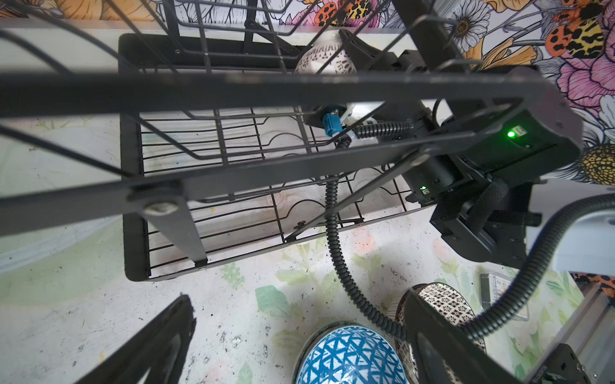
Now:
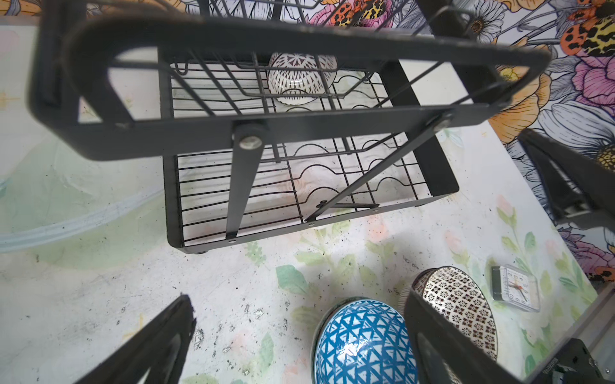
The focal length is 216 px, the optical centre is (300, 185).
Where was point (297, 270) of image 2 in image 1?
[279, 290]
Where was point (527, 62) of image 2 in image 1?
[519, 91]
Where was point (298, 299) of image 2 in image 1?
[279, 323]
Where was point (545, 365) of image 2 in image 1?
[534, 373]
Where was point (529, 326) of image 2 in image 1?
[518, 334]
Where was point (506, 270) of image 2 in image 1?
[495, 278]
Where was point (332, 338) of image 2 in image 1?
[314, 365]
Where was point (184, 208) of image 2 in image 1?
[150, 231]
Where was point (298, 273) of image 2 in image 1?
[279, 293]
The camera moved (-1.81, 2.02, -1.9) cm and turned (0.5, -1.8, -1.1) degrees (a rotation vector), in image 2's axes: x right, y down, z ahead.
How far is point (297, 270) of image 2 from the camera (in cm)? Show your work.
In image 1: (279, 290)
Lens distortion: small, but non-square pixels can throw off triangulation
Estimated depth ~ 30.1 cm
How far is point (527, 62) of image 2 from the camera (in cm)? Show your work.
In image 1: (519, 91)
Lens distortion: small, but non-square pixels can throw off triangulation
Estimated depth ~ 8.7 cm
